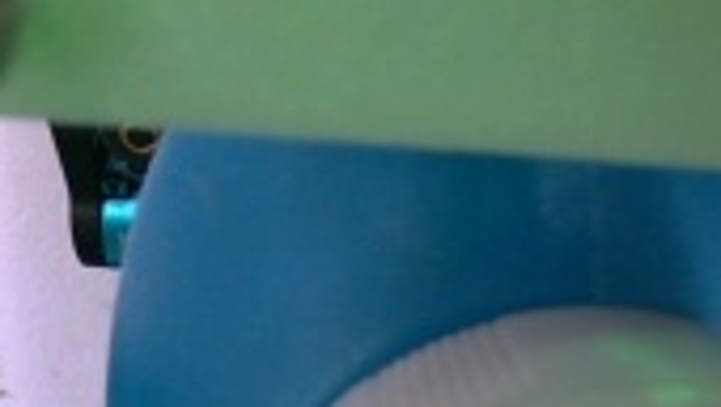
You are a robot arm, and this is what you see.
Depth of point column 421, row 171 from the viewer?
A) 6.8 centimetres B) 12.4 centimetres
A) 6.8 centimetres
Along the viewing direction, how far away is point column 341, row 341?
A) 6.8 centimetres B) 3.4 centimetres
A) 6.8 centimetres
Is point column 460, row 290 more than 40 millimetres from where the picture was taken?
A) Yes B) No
A) Yes
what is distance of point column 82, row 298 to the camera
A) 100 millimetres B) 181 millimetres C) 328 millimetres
C) 328 millimetres
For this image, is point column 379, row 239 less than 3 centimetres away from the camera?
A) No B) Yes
A) No
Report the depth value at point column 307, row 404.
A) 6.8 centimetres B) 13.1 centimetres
A) 6.8 centimetres
